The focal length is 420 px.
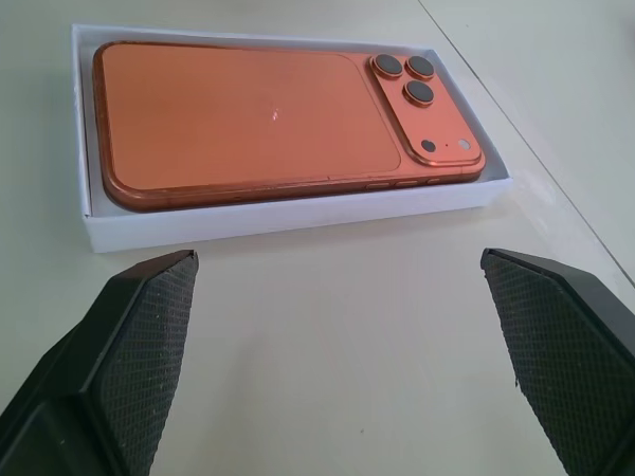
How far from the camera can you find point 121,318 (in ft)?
0.208

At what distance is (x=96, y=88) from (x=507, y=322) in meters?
0.165

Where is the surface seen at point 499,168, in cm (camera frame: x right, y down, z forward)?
(9.5, -3.6, 22.0)

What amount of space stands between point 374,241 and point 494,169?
82 millimetres

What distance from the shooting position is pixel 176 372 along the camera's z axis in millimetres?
84

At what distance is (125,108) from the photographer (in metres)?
0.159

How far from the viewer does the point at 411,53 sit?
25.1 centimetres

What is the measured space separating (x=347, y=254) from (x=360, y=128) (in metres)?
0.060

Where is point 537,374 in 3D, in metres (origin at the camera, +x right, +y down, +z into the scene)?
(0.041, 0.026, 0.078)

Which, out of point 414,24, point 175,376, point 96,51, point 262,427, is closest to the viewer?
point 175,376

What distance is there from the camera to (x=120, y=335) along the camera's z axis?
61 millimetres

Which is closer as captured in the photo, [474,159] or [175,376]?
[175,376]

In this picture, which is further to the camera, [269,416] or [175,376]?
[269,416]

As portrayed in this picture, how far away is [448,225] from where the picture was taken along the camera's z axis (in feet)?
0.697

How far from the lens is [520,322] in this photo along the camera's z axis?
8.5 cm

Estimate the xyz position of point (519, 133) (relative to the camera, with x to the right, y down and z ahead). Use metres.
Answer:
(0.133, -0.069, 0.278)

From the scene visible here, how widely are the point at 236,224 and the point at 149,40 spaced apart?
0.099m

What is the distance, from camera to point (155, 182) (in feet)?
0.479

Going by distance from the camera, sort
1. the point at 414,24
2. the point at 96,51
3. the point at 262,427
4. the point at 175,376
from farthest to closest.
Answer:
the point at 414,24
the point at 96,51
the point at 262,427
the point at 175,376

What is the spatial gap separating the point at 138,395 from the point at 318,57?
193mm

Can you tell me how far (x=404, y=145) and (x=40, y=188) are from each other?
0.156m

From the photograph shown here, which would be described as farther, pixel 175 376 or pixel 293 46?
pixel 293 46

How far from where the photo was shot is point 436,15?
0.328 metres
